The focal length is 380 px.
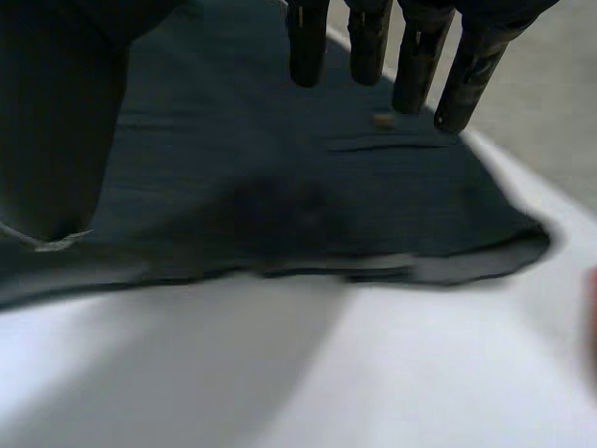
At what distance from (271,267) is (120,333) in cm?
8.9

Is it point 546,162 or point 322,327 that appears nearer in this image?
point 322,327

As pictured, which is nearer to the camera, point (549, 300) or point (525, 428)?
point (525, 428)

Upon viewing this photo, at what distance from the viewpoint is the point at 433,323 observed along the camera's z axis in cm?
26.3

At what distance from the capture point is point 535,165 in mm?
597

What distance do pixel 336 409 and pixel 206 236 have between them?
11.5cm

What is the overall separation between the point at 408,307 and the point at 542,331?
148 millimetres

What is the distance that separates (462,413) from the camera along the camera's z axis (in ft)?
0.73

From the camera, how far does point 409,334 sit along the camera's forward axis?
9.67 inches

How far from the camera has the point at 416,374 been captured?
0.742 feet

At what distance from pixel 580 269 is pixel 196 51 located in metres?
0.51

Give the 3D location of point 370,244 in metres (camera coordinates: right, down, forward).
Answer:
(0.053, 0.015, 0.284)

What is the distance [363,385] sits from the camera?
0.670 feet

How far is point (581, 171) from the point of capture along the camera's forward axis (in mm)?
569

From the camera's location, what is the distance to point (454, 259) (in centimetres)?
32.4

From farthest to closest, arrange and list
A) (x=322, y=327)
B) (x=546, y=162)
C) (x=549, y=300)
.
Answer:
(x=546, y=162), (x=549, y=300), (x=322, y=327)

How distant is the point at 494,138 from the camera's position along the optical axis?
2.005ft

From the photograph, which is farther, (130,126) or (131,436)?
(130,126)

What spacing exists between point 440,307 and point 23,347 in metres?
0.25

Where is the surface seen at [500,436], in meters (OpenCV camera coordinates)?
(0.119, 0.126, 0.224)

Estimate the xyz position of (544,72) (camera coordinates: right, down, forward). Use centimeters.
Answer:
(35.6, -21.9, 54.4)

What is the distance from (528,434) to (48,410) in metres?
0.26

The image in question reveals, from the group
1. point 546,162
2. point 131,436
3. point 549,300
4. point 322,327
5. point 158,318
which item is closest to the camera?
point 131,436
